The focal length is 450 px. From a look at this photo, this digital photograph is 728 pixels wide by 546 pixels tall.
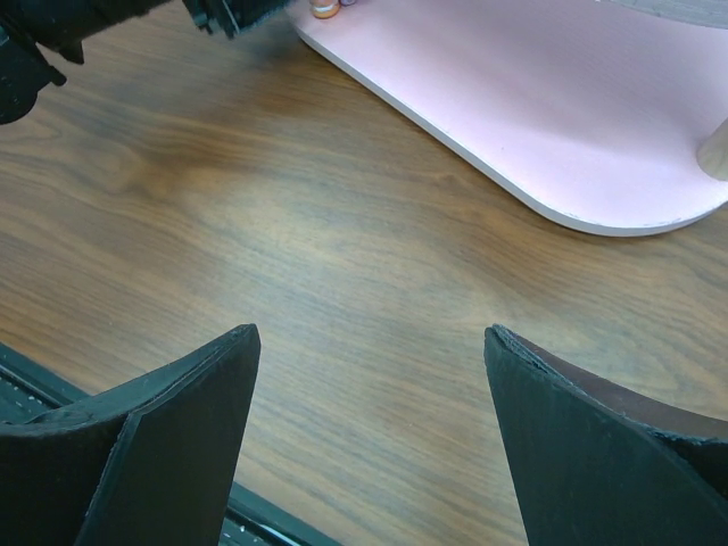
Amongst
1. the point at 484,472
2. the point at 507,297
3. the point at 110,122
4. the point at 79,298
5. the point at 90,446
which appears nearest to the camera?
the point at 90,446

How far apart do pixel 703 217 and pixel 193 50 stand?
1.419 feet

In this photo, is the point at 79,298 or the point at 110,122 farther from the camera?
the point at 110,122

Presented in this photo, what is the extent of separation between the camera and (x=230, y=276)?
0.340m

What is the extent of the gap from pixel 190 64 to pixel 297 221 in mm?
196

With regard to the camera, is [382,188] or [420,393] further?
[382,188]

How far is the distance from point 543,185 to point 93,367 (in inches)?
13.89

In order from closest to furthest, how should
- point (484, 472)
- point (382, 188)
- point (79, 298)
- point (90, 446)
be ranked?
point (90, 446), point (484, 472), point (382, 188), point (79, 298)

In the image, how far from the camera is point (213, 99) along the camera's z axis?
1.270 ft

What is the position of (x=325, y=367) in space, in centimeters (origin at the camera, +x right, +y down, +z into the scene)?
(-3.2, 6.0, 30.8)

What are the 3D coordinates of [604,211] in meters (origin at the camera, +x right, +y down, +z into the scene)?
(0.142, -0.042, 0.272)

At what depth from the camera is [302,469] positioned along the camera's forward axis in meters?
0.293

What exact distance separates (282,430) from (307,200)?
0.168 m

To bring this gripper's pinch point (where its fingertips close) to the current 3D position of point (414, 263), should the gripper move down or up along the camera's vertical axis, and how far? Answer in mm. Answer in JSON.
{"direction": "up", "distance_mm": 30}

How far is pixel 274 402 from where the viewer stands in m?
0.308

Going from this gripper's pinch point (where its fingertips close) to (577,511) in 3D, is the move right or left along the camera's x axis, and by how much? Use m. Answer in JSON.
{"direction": "right", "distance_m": 0.039}

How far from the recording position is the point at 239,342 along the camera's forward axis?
0.419 feet

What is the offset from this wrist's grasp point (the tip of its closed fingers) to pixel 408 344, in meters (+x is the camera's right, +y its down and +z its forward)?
(0.025, 0.025, 0.152)

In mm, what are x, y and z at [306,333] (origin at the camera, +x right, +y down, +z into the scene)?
(-47, 38, 317)

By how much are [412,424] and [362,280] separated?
0.339 feet

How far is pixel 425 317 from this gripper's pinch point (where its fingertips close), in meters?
0.159

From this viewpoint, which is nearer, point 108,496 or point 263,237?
point 108,496

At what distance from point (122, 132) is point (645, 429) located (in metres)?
0.453

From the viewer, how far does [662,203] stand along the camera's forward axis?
0.873ft

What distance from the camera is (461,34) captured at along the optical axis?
0.324m

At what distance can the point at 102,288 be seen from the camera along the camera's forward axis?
358mm

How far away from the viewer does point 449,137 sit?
1.005 ft
